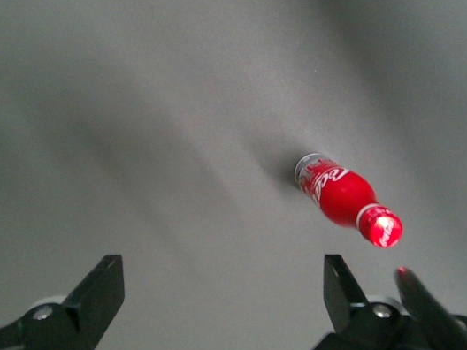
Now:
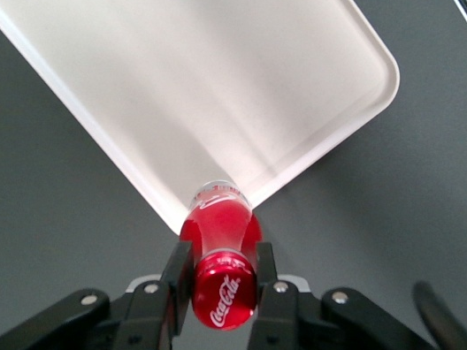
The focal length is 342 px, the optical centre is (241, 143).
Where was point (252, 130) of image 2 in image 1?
out of view
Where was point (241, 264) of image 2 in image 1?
moved
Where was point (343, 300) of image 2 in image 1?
on the gripper
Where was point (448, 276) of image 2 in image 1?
[378, 22]
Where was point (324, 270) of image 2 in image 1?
[272, 2]
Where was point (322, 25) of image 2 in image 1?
out of view
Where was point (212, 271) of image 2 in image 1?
moved
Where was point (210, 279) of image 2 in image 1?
moved
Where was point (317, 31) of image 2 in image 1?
out of view
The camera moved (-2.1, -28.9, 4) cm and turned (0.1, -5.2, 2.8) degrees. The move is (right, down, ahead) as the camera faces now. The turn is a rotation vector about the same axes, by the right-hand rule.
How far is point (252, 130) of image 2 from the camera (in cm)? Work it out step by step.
Match in image 1: out of view, so can't triangulate
Depth by eye ≈ 31.7 cm
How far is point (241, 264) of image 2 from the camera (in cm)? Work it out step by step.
Match in image 1: it moved, so can't triangulate
Depth by eye ≈ 13.3 cm
